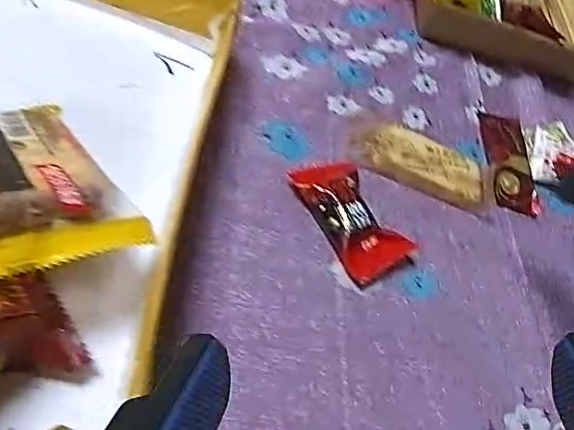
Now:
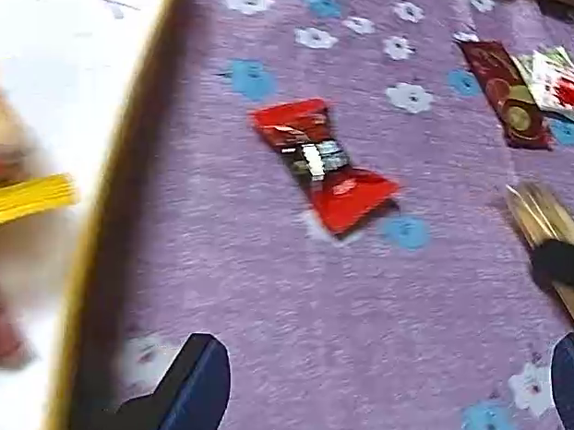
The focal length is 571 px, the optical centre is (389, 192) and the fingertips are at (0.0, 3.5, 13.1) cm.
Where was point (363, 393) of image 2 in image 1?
[379, 421]
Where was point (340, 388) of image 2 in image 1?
[361, 416]
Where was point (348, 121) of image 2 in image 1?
[371, 184]
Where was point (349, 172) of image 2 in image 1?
[373, 230]
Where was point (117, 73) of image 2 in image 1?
[178, 128]
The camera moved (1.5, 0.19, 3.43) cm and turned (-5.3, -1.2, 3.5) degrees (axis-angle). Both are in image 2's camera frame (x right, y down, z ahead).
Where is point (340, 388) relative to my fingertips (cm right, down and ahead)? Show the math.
Match in image 1: (361, 416)
Lens distortion: noticeable, but triangulation still works here
Without the rotation = (361, 416) rotated by (5.3, 1.2, -3.5) degrees = (385, 358)
Parallax in x = 385 − 340 = 45 px
Pixels from centre = 385 − 389 = -4 px
Depth = (focal length × move right − pixels from centre × move ahead) / parallax = (571 × 1.5 − (-4) × 3.43) / 45 = (856.5 − (-13.72)) / 45 = 870.22 / 45 = 19.3 cm
Right of the camera ≈ -1.7 cm
Down from the camera ≈ 6.9 cm
Offset = (right, down, depth) − fingertips = (-1.7, 6.9, 19.3) − (0.0, 3.5, 13.1) = (-1.7, 3.4, 6.2) cm
Would closing now pinch that exact spot? no
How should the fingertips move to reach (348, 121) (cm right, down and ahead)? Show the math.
Match in image 1: (371, 184)
Lens distortion: small
Without the rotation = (371, 184) rotated by (5.3, 1.2, -3.5) degrees = (381, 132)
Parallax in x = 381 − 348 = 33 px
Pixels from centre = 381 − 389 = -8 px
Depth = (focal length × move right − pixels from centre × move ahead) / parallax = (571 × 1.5 − (-8) × 3.43) / 33 = (856.5 − (-27.44)) / 33 = 883.94 / 33 = 26.8 cm
Right of the camera = (x − centre x) × depth / focal length = (348 − 389) × 26.8 / 571 = -1.9 cm
Down from the camera = (y − centre y) × depth / focal length = (121 − 192) × 26.8 / 571 = -3.3 cm
Offset = (right, down, depth) − fingertips = (-1.9, -3.3, 26.8) − (0.0, 3.5, 13.1) = (-1.9, -6.8, 13.7) cm
Would closing now pinch that exact spot? no
